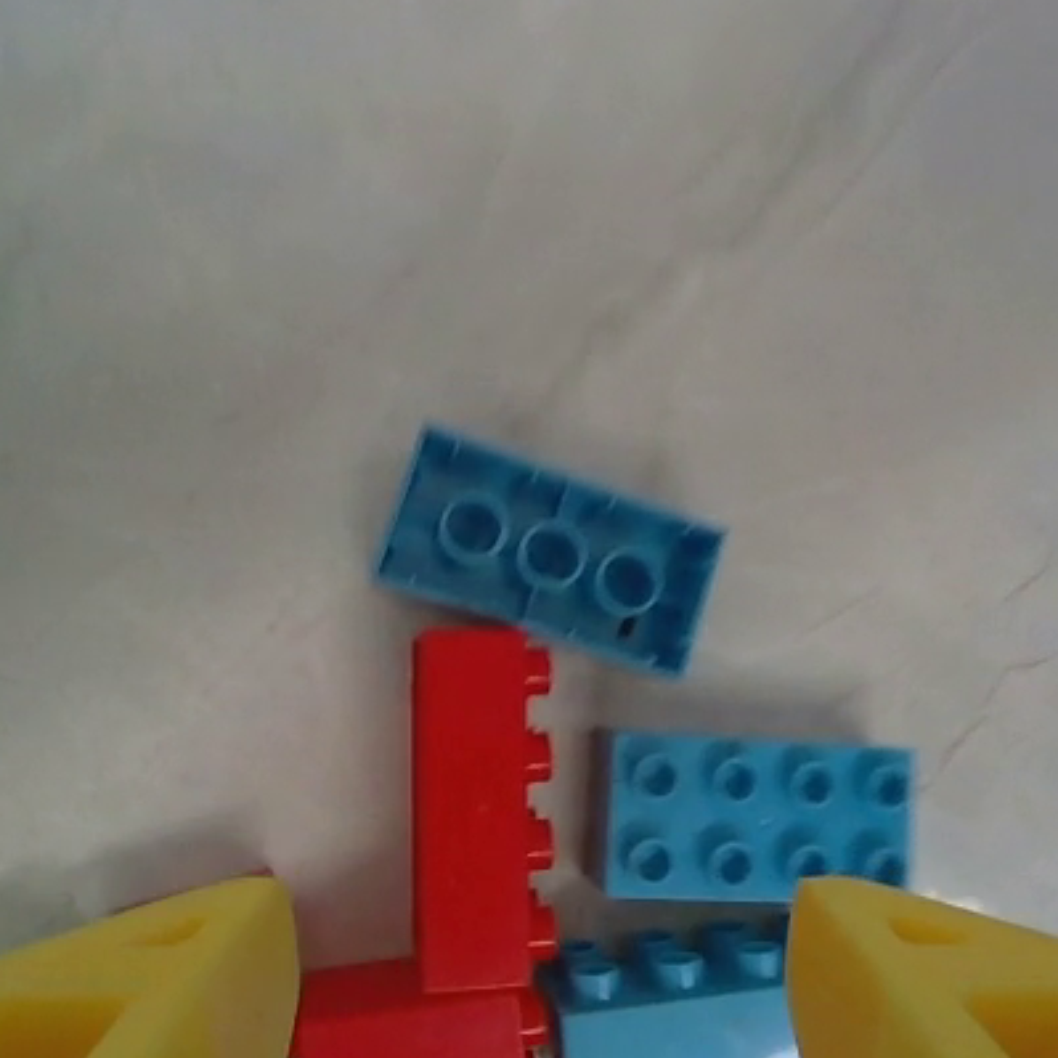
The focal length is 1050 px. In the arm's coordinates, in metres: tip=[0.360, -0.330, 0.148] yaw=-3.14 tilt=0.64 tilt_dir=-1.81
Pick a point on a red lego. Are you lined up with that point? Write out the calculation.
Red lego: at (481, 841)
Going straight down, the gripper lands at: (443, 825)
Gap right in the picture ≈ 0.007 m
Gap up in the picture ≈ -0.003 m
Picture right, in the arm's axes = (cos(yaw), sin(yaw)) = (cos(-3.14), sin(-3.14)) = (-1.000, -0.002)
Picture up, in the arm's axes = (-sin(yaw), cos(yaw)) = (0.002, -1.000)
Move = gap right × picture right + gap up × picture up = 0.007 × (-1.000, -0.002) + (-0.003) × (0.002, -1.000) = (-0.007, 0.003) m
Target = tip + move = (0.360, -0.330) + (-0.007, 0.003) = (0.353, -0.327) m
Length of the move = √((-0.007)² + 0.003²) = 0.008 m
Lined up (within 0.02 m)? 0.008 < 0.02, so yes
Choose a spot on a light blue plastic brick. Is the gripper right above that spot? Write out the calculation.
Light blue plastic brick: at (505, 536)
Going straight down, the gripper lands at: (443, 825)
Gap right in the picture ≈ 0.012 m
Gap up in the picture ≈ 0.053 m
Picture right, in the arm's axes = (cos(yaw), sin(yaw)) = (cos(-3.14), sin(-3.14)) = (-1.000, -0.002)
Picture up, in the arm's axes = (-sin(yaw), cos(yaw)) = (0.002, -1.000)
Move = gap right × picture right + gap up × picture up = 0.012 × (-1.000, -0.002) + 0.053 × (0.002, -1.000) = (-0.012, -0.053) m
Target = tip + move = (0.360, -0.330) + (-0.012, -0.053) = (0.348, -0.383) m
Length of the move = √((-0.012)² + (-0.053)²) = 0.054 m
Lined up (within 0.02 m)? 0.054 ≥ 0.02, so no
